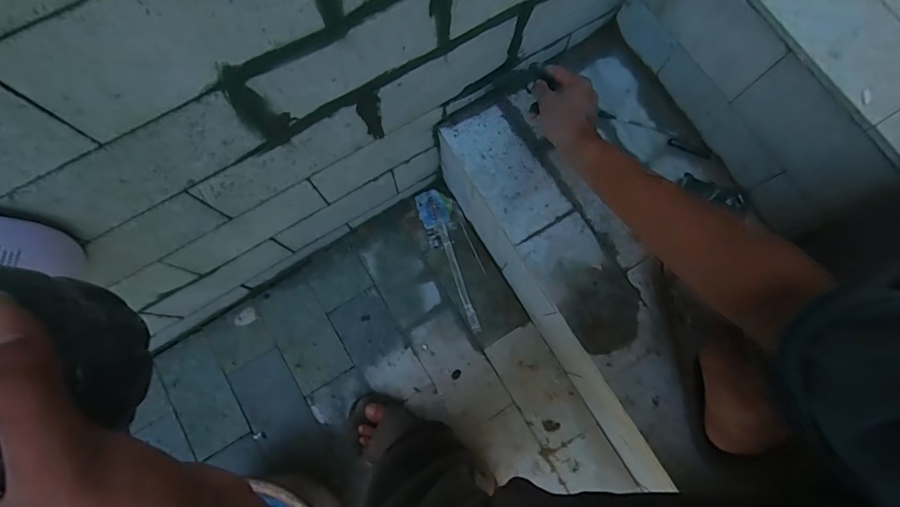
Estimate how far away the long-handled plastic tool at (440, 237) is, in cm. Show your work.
Edges: (417, 195), (482, 329)
Physical span across the line of sight ≈ 26.6 cm
Span in pixels = √((482 - 417)² + (329 - 195)²) = 149 px
Focal length ≈ 430 px
Distance from the camera = focal length × physical span / span in pixels = 430 × 26.6 / 149 = 76.8 cm
